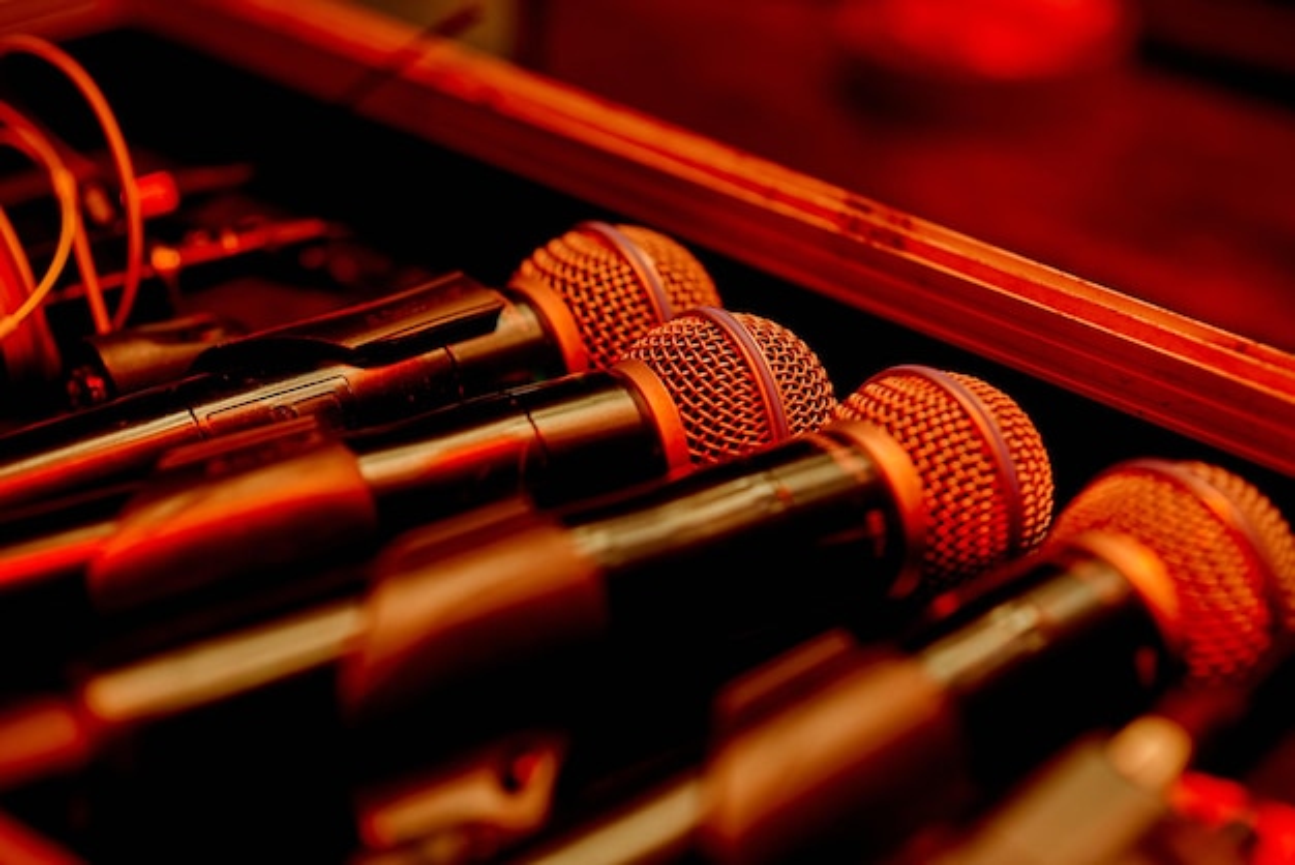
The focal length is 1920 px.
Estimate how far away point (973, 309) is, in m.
0.527
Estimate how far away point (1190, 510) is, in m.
0.446
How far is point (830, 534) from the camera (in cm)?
43.7
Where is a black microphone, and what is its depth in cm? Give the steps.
Location: (720, 551)
Edge pixels: (348, 657), (1043, 458)
Apparent span = √((1043 − 348)² + (657 − 458)²) = 723 px
True span ≈ 16.1 cm
Distance = focal length × true span / apparent span = 1920 × 16.1 / 723 = 42.8 cm
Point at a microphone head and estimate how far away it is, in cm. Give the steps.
Location: (962, 466)
Edge pixels: (907, 365), (1014, 557)
Apparent span = √((1014 − 907)² + (557 − 365)²) = 220 px
True span ≈ 5.3 cm
Distance = focal length × true span / apparent span = 1920 × 5.3 / 220 = 46.3 cm
